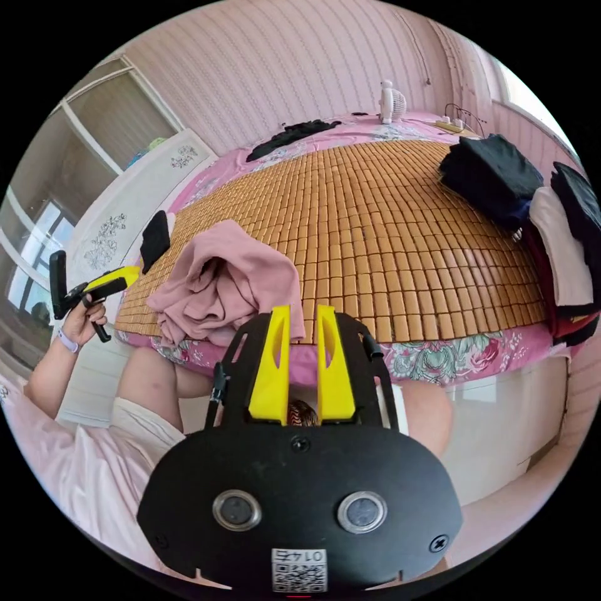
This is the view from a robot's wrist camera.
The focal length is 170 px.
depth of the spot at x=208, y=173 131.4 cm
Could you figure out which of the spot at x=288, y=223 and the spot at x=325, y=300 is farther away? the spot at x=288, y=223
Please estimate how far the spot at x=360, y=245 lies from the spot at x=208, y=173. 186.3 cm
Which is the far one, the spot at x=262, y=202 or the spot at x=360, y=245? the spot at x=262, y=202
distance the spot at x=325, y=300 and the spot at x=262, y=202 51.4 cm
